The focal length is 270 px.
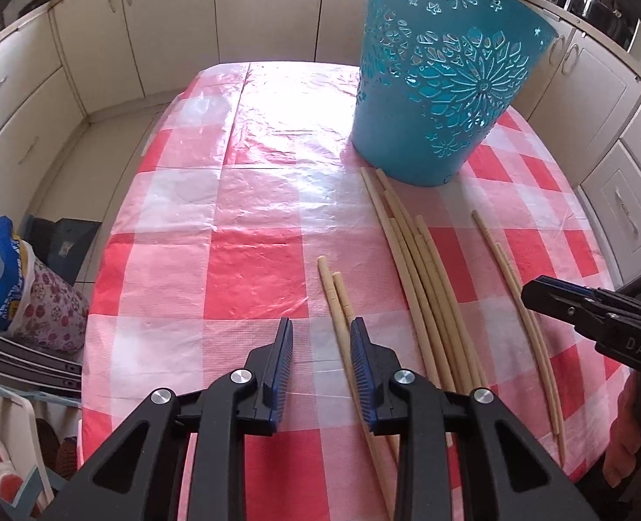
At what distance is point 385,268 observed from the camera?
0.16m

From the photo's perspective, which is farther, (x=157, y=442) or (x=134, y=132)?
(x=134, y=132)

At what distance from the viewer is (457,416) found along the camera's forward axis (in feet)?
0.21

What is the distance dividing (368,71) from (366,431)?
8.11 inches

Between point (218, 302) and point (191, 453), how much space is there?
0.08 m

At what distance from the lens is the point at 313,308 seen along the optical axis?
140mm

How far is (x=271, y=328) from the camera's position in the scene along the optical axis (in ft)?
0.43

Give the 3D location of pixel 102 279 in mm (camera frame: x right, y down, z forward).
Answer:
(-136, 12, 127)

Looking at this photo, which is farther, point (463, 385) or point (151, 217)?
point (151, 217)

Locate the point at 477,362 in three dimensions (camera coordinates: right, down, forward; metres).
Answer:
(0.095, 0.062, 0.133)

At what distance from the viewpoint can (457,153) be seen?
0.16 meters

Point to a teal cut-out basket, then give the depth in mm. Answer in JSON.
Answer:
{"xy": [443, 84], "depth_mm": 111}

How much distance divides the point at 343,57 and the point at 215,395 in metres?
1.12

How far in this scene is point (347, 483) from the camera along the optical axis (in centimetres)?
9.6

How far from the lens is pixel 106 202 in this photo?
0.65 meters

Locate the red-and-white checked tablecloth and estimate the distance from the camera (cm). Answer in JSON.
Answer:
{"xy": [233, 258], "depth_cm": 14.7}

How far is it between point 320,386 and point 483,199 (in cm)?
19.8

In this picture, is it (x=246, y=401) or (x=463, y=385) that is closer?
(x=246, y=401)

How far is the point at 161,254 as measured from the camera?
0.14m
